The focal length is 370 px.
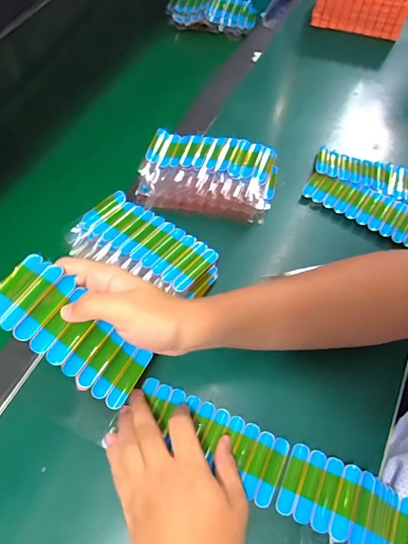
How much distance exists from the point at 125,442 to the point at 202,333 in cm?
11.9

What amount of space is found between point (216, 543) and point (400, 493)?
0.696 ft

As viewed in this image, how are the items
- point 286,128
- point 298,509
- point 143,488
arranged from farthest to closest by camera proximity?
point 286,128 → point 298,509 → point 143,488

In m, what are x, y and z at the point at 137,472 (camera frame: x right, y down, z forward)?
(-0.054, 0.163, 0.278)

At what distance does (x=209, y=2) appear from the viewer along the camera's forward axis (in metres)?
0.715

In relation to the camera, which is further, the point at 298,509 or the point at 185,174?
the point at 185,174

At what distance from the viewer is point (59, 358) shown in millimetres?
280

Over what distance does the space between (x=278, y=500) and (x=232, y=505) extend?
5.8 cm

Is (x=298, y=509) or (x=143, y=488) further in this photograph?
(x=298, y=509)

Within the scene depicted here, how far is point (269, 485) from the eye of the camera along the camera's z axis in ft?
1.034

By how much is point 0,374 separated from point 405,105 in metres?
0.705

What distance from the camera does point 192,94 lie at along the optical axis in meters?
0.734

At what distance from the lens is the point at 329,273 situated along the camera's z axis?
0.340 meters

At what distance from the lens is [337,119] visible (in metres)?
0.740

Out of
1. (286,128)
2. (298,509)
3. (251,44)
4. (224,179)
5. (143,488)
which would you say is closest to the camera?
(143,488)

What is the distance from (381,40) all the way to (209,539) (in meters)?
0.841

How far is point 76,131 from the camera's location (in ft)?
2.499

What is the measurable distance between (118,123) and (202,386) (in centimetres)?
59.6

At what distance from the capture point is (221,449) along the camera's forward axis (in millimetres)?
314

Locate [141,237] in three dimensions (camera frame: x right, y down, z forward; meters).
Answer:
(-0.071, -0.036, 0.414)

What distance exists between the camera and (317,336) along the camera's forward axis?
34.0 cm

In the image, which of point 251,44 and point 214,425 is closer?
point 214,425

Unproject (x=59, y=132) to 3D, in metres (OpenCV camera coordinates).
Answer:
(-0.293, -0.274, 0.761)
